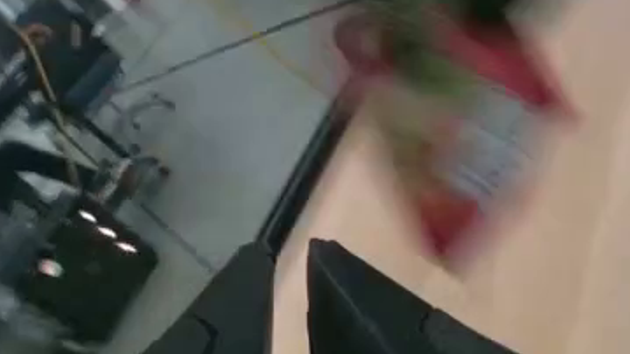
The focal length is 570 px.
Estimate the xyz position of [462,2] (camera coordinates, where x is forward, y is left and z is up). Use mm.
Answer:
(127, -31, 38)

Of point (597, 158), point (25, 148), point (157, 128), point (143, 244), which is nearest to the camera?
point (597, 158)

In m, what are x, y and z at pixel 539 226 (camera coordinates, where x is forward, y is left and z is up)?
(0.368, -0.134, -0.030)

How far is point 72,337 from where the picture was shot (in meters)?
2.382

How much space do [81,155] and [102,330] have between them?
46.86 inches

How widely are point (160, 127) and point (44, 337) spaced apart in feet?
6.075

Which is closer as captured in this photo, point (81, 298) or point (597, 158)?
point (597, 158)

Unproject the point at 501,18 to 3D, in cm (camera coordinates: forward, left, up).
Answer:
(12.7, -3.9, 3.4)

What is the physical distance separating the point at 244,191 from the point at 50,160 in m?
1.224

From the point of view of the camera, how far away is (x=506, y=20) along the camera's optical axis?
0.127 metres

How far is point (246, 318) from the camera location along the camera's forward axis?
0.239ft

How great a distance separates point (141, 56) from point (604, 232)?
4.321m

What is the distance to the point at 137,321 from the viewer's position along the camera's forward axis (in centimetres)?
235.0

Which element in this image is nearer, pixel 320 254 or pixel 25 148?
pixel 320 254

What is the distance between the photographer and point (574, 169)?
0.381 meters

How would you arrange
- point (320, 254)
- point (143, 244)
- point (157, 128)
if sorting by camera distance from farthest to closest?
point (157, 128) > point (143, 244) > point (320, 254)

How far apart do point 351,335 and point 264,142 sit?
2.678 m

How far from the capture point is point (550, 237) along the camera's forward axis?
359 mm

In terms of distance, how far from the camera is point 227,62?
3930 millimetres

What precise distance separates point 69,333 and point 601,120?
245.7cm

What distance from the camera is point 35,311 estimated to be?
2326 mm

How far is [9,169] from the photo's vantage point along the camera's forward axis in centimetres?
279.0
